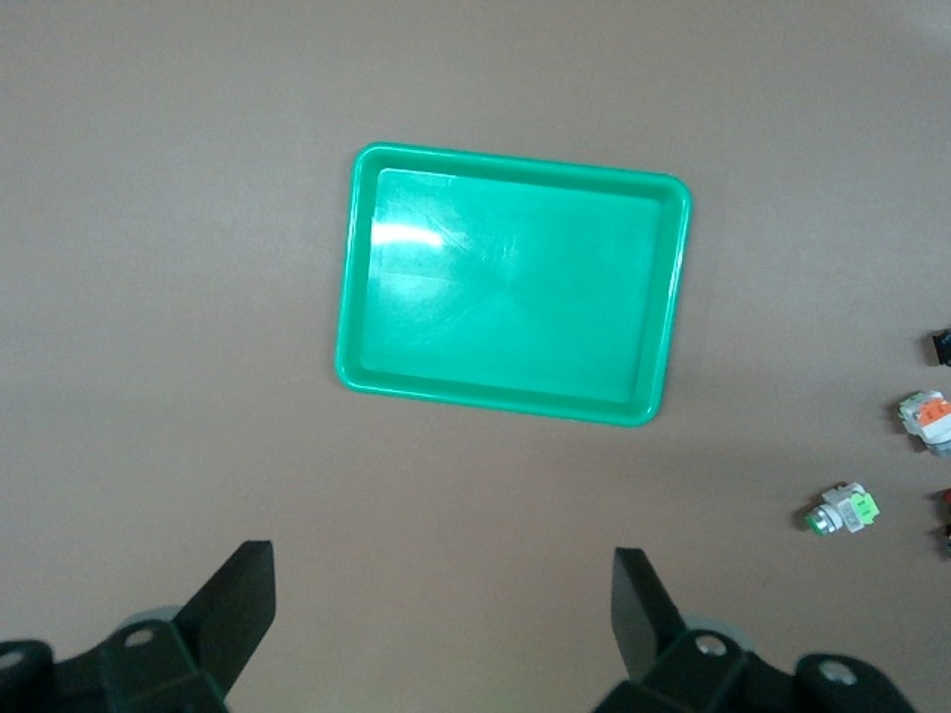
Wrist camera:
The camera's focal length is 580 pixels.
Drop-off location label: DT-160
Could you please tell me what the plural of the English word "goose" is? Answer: The plural of "goose" is "geese".
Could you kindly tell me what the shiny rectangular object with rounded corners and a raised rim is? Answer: A green plastic tray
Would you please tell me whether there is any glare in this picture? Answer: Yes, a bright reflection of light shows on the shiny surface at the left.
Width across the green tray at (513, 285), please. A rough figure will do. Answer: 334 mm wide.
Estimate how far from the lens the green tray at (513, 285) is. A rough figure will do. Answer: Around 604 mm.
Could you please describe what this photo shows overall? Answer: A shallow, empty green tray lies on a plain greyish-brown surface. A few small parts sit to its right, some cut off by the edge of the photo. Two black gripper fingers reach in from the bottom corners.
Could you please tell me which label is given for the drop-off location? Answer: DT-160
